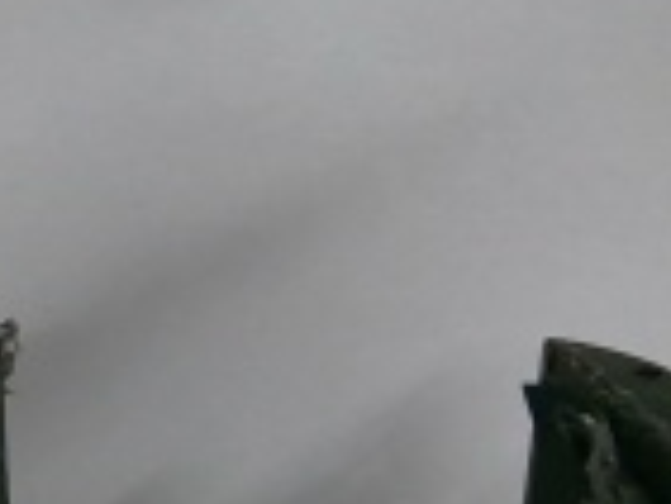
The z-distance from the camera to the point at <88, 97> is 15.2cm.
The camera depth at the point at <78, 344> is 12.8cm.
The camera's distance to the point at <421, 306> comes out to 14.3cm.
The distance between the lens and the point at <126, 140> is 14.8cm.
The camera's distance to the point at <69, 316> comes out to 13.0cm.
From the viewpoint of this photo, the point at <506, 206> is 15.7cm away.
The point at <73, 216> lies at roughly 13.9cm from the camera.
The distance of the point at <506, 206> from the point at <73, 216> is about 6.3cm.
